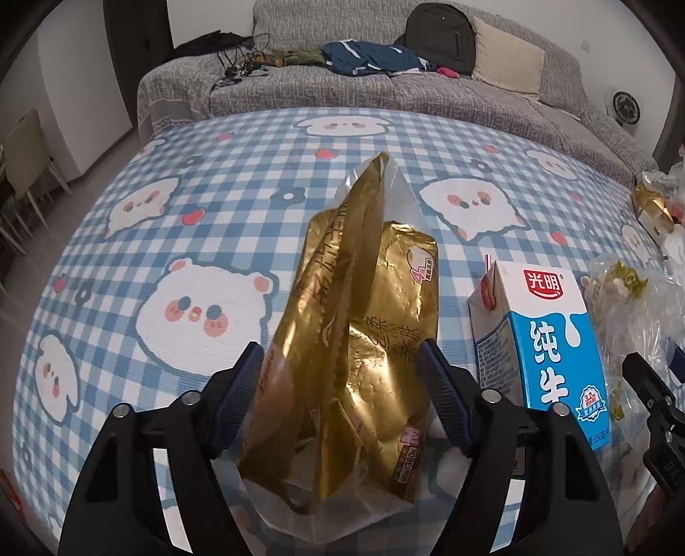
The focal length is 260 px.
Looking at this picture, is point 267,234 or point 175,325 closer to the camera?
point 175,325

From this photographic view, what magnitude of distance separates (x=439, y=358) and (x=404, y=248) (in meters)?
0.08

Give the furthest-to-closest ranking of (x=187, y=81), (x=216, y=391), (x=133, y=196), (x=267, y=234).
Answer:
(x=187, y=81) > (x=133, y=196) > (x=267, y=234) > (x=216, y=391)

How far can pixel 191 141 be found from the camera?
11.67 inches

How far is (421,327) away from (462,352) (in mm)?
34

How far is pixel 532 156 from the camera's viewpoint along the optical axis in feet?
0.96

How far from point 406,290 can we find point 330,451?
0.302ft

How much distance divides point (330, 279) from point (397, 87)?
84.4 centimetres

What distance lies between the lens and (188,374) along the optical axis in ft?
0.42

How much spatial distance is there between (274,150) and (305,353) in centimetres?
24.8

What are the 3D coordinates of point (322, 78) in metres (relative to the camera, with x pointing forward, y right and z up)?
(0.639, -0.054, 0.629)

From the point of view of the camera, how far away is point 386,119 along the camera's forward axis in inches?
12.27

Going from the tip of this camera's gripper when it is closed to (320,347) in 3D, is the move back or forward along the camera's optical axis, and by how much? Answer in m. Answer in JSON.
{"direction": "back", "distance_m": 0.040}

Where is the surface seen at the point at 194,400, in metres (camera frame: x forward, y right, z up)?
(0.066, -0.045, -0.037)

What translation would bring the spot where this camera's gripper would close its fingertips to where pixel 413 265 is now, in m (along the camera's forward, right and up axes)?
(0.021, 0.044, 0.044)

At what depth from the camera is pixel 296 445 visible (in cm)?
8.2

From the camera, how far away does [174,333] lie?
0.14m

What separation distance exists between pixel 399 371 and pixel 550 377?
0.07m

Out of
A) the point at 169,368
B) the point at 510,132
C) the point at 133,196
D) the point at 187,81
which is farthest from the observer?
the point at 510,132

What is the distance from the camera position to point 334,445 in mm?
80

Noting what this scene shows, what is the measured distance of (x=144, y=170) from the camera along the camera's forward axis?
265 millimetres

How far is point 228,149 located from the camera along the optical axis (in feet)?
0.88

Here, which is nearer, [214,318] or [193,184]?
[214,318]

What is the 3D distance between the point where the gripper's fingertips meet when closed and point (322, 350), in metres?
0.04

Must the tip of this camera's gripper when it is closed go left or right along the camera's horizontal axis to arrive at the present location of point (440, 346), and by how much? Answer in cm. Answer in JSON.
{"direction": "right", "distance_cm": 5.7}

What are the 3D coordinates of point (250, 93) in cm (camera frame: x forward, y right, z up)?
(63.5, -28.1, 58.7)

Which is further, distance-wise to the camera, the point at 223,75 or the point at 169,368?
the point at 223,75
